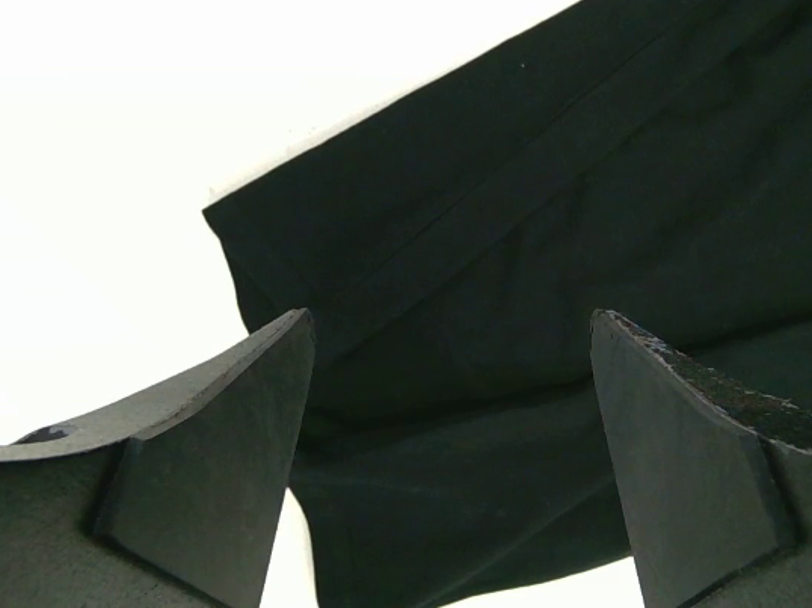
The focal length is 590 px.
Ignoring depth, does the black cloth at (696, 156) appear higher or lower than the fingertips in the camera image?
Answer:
In the camera image, the black cloth at (696, 156) appears higher than the fingertips.
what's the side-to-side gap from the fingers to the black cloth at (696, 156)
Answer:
Something like 0.130 m to the right.
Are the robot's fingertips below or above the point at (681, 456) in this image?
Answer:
The robot's fingertips appear above the point at (681, 456) in the image.
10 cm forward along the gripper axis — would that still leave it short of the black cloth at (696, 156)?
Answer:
Yes
